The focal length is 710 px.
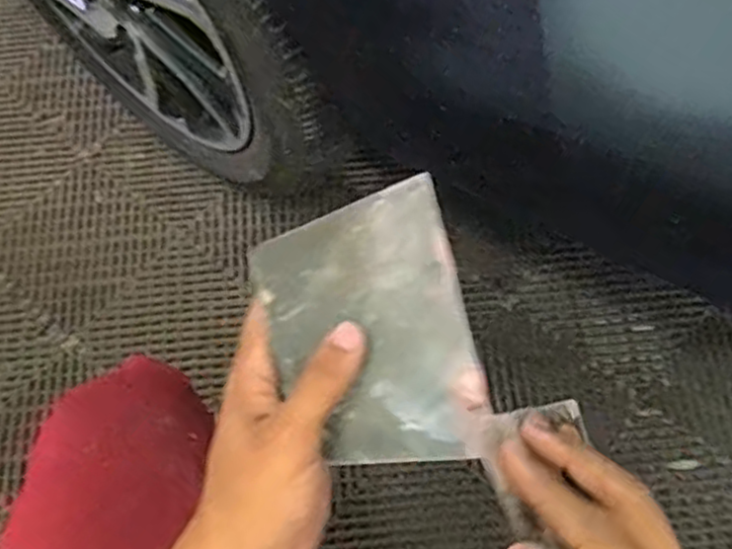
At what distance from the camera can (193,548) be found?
12.96 inches

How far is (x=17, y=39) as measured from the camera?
3.658ft

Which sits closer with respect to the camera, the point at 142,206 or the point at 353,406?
the point at 353,406

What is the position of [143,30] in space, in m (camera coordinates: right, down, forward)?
(-0.240, -0.264, 0.772)

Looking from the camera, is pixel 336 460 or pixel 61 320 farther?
pixel 61 320

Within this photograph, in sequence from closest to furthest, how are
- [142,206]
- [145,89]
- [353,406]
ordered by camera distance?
[353,406], [145,89], [142,206]

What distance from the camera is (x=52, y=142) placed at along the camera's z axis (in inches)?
41.21

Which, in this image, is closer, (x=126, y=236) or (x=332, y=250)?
(x=332, y=250)

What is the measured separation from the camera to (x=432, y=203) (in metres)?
0.372

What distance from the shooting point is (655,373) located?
0.885 m

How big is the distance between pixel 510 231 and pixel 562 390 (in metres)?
0.226

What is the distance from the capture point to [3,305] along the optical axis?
3.114 ft

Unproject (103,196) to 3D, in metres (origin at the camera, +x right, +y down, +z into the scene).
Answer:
(-0.371, -0.109, 1.008)

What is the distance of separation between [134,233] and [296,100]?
16.84 inches

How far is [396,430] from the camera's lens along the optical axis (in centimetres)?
35.3

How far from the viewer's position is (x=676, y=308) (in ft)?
3.016

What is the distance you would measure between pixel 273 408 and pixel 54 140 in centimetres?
85.4

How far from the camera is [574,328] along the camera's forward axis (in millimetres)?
914

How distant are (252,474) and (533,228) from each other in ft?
2.344

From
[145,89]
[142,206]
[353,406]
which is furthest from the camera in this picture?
[142,206]

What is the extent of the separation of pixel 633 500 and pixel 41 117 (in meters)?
1.019

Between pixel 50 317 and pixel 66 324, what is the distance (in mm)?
25

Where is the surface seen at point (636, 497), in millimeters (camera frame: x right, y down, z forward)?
(118, 97, 312)
